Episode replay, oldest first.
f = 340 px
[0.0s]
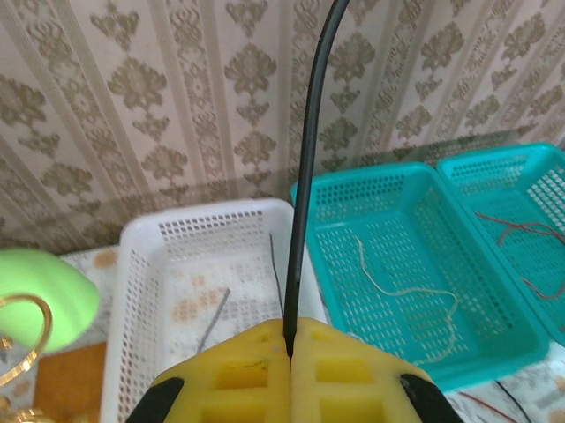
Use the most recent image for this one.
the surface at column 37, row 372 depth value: 0.475 m
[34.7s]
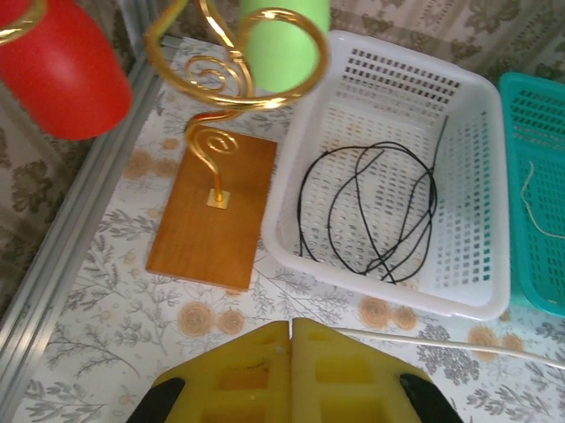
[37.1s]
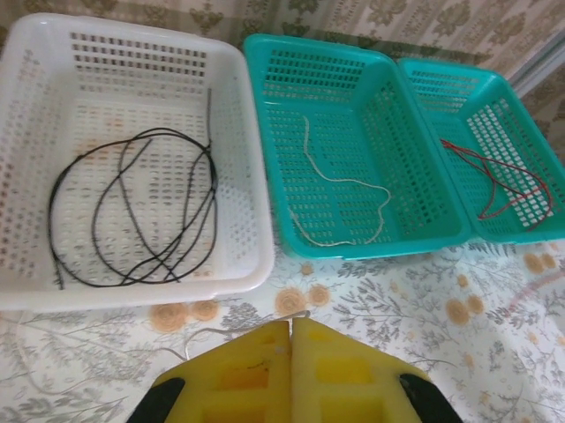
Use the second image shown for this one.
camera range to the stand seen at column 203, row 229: 0.419 m
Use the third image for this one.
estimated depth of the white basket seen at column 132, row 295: 0.288 m
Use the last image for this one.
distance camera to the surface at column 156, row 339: 0.373 m
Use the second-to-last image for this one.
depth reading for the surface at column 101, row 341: 0.366 m
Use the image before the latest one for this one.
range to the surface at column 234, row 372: 0.073 m
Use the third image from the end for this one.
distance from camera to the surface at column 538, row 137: 0.739 m
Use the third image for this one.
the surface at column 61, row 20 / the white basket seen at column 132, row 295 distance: 0.346 m
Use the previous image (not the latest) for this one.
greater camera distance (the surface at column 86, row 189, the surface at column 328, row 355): the surface at column 86, row 189
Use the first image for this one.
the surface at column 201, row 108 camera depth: 0.471 m
